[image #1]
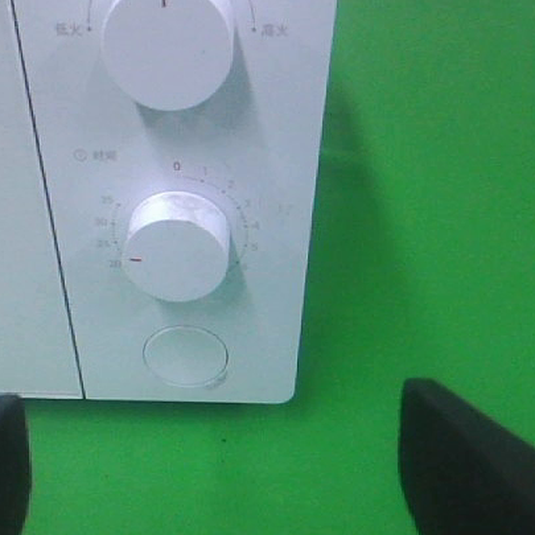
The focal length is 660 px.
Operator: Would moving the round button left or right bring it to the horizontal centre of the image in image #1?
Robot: right
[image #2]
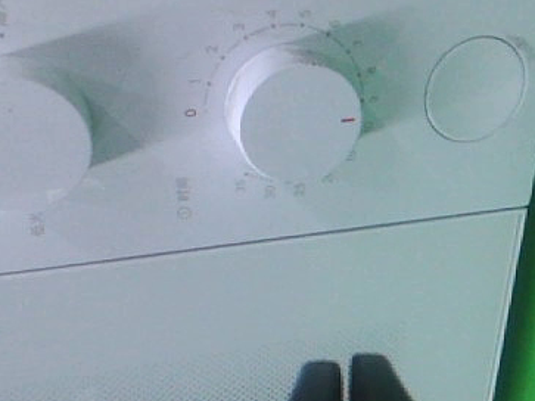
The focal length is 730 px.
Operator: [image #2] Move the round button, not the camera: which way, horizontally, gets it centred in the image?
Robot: left
